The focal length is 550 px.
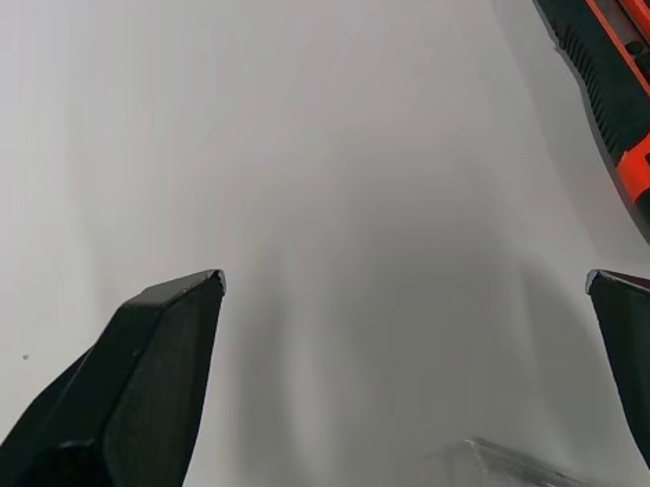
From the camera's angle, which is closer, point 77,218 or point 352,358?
point 352,358

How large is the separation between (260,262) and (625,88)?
114mm

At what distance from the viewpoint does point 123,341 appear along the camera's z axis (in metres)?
0.070

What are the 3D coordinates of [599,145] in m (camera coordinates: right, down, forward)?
(0.079, -0.028, 0.153)

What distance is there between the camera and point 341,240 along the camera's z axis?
0.160m

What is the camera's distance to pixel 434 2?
0.597 feet

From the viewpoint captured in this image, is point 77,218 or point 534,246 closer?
point 534,246

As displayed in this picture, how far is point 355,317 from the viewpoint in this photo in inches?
5.94

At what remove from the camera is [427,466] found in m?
0.134

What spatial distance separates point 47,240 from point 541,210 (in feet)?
0.504

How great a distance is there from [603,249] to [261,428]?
0.342ft

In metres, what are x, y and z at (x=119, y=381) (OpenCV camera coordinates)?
(-0.024, 0.016, 0.064)

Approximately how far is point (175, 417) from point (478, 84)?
13.5 centimetres

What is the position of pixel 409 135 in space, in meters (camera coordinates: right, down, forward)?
(0.026, -0.033, 0.166)

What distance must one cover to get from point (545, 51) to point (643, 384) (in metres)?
0.120

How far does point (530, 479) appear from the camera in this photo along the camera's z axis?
0.420 feet

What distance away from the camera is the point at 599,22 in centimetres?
15.4

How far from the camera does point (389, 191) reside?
16.1 cm

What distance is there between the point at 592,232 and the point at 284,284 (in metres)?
0.087

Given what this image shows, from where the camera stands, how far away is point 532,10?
0.568 ft
